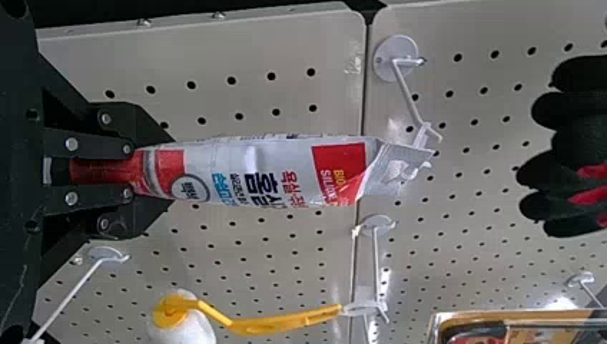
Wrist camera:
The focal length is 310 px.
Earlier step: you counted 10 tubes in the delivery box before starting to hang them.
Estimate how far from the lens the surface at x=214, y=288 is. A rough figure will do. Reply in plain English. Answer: About 15 in.
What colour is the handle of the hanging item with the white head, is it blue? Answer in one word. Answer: Yellow
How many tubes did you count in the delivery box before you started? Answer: I counted 10 tubes in the delivery box.
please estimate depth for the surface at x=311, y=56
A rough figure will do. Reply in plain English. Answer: I'd estimate 9 in.
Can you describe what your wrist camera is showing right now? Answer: My black gripper is holding a white and red tube with Korean lettering in front of a pale pegboard. White hooks stick out from the board, and a yellow-handled item with a white head hangs near the bottom. Something black and red is at the right edge.
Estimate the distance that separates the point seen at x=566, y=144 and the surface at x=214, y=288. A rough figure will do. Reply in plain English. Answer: Just about 14 in.
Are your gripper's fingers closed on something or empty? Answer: They are closed around one end of the tube.
